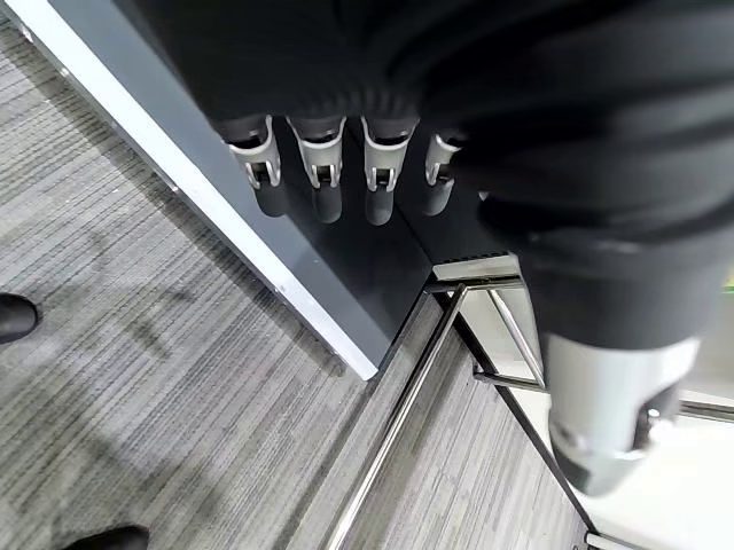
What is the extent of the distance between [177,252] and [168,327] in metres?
0.13

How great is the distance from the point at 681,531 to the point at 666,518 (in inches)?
3.31

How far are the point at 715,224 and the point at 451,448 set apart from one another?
122.0 cm

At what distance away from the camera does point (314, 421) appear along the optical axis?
806mm

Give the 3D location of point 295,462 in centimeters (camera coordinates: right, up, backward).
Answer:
(-16.6, -34.5, -76.9)

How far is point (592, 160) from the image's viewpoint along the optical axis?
4.3cm

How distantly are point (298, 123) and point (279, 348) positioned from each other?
668mm

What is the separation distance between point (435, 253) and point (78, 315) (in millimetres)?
671

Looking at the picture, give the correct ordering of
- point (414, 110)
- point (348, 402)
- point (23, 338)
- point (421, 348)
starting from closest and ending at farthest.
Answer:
point (414, 110) < point (23, 338) < point (348, 402) < point (421, 348)

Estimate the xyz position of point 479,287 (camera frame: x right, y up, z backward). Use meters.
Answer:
(0.260, 0.029, -0.890)

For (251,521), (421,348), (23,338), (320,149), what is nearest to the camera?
(320,149)

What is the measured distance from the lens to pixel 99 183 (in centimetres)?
56.1

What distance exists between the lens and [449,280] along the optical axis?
98.0 cm

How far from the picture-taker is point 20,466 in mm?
486

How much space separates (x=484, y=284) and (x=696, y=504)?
3.745 feet

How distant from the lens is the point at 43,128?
51.8cm

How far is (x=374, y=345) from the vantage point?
2.384 ft

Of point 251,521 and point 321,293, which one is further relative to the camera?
point 251,521

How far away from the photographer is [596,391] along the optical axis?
6.4 centimetres

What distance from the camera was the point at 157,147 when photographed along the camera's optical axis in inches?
18.87

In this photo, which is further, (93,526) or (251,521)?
(251,521)

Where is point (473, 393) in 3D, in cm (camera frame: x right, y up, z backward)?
(34.0, -32.6, -124.8)

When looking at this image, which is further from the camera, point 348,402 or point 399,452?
point 399,452
